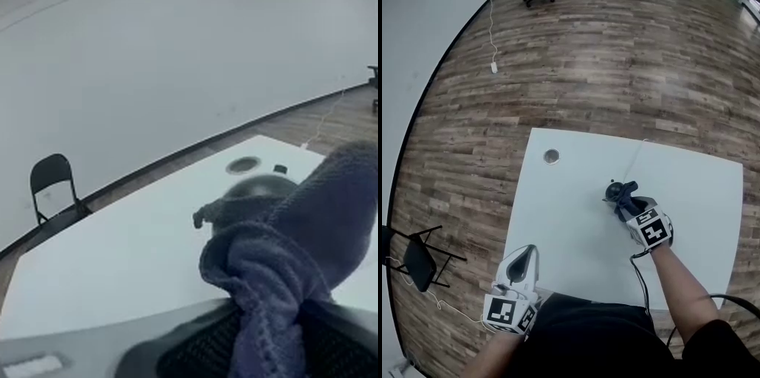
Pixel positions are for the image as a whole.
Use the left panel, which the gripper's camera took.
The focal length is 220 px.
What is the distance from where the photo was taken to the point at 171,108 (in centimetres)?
258.9

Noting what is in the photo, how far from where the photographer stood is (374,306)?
11.1 cm

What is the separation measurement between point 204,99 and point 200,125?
1.059 feet

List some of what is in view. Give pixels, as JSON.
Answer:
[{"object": "bunched dark blue cloth", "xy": [289, 266]}]

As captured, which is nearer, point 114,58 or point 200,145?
point 114,58

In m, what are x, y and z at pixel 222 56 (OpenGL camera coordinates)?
(0.308, 1.623, -2.465)

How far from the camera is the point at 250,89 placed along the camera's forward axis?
2.691 meters

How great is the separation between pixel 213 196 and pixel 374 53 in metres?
4.911

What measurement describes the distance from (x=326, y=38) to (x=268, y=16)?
1.138 metres

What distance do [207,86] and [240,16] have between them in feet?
3.300

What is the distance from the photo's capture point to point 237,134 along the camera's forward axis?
2.785 meters

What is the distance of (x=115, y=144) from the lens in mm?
2597

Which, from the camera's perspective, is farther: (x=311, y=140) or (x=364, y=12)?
(x=364, y=12)

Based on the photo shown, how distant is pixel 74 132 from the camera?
2435 millimetres

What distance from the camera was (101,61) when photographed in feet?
7.330

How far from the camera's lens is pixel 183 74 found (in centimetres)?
246.5

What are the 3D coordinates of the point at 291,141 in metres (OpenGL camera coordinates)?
(1.053, 0.525, -2.107)
